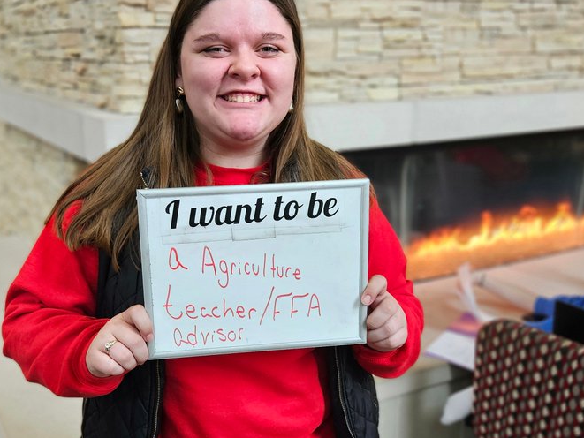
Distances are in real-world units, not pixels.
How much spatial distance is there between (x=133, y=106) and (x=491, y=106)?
59.3 inches

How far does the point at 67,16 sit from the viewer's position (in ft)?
8.13

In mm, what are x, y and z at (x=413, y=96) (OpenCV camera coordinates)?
(472, -479, 2766)

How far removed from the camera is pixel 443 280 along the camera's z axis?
3.24 metres

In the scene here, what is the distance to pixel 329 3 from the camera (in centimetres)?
243

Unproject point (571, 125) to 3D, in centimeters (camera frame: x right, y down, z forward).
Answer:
(125, -42, 321)

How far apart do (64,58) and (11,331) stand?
1.88m

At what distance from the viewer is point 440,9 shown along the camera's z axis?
8.92ft

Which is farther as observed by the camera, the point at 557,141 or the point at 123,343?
the point at 557,141

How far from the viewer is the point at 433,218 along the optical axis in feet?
10.5

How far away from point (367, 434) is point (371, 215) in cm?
35

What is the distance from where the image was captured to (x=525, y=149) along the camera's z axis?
3417mm

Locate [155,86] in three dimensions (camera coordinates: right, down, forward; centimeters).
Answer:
(-20, -19, 99)

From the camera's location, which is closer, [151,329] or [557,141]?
[151,329]

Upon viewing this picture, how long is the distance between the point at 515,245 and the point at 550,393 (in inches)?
74.2

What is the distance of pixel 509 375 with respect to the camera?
6.37ft

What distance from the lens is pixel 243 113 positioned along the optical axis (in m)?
0.91

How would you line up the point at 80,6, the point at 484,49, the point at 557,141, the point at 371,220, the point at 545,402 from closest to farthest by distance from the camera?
the point at 371,220
the point at 545,402
the point at 80,6
the point at 484,49
the point at 557,141

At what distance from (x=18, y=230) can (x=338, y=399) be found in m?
3.04

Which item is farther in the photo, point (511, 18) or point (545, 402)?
point (511, 18)

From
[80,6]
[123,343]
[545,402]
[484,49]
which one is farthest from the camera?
[484,49]

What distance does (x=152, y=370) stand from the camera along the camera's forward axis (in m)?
0.93

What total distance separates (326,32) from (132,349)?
1.83 m
